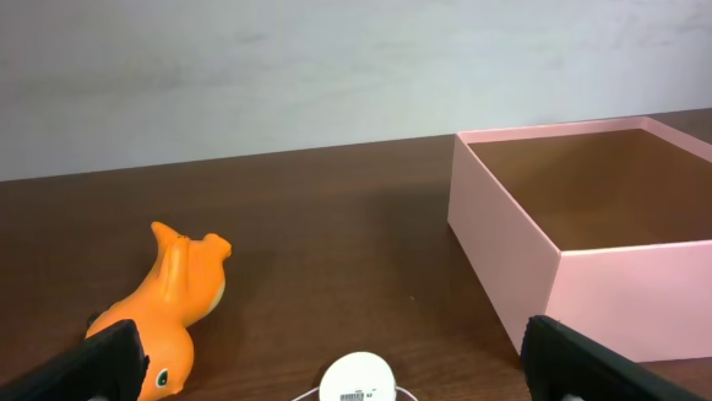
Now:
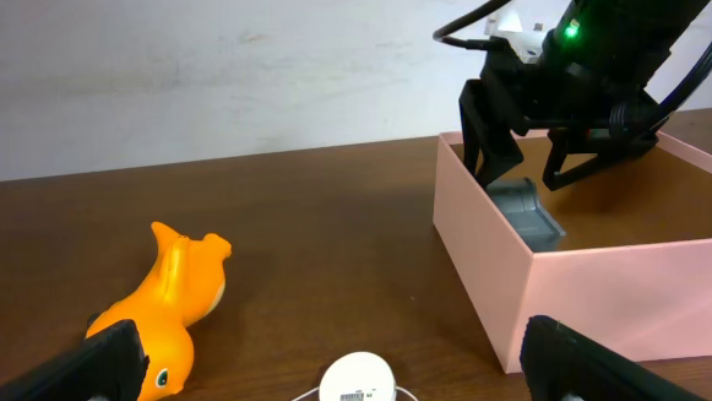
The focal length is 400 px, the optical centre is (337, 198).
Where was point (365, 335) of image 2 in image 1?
[366, 335]
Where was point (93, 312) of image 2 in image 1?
[93, 312]
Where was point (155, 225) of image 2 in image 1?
[154, 225]
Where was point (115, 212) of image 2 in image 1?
[115, 213]
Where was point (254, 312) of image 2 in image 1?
[254, 312]
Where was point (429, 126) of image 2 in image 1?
[430, 126]
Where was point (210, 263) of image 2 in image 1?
[209, 263]
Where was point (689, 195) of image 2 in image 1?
[689, 194]
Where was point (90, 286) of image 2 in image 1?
[89, 286]
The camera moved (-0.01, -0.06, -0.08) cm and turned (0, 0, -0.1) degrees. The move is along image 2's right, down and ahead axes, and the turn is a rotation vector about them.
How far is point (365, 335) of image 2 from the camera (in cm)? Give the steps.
In image 1: (366, 335)
Lens distortion: small
Corrected for the turn = (366, 335) rotated by (0, 0, 0.1) degrees = (366, 335)
Parallax in x = 366 - 365 = 1 px, too small to triangulate
Depth by eye ≈ 30.7 cm
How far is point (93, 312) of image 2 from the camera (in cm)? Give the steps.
In image 1: (93, 312)
Lens distortion: small
Corrected for the turn = (93, 312) rotated by (0, 0, 0.1) degrees = (93, 312)
Parallax in x = 93 - 93 = 0 px, too small to triangulate
Depth by eye ≈ 34.6 cm
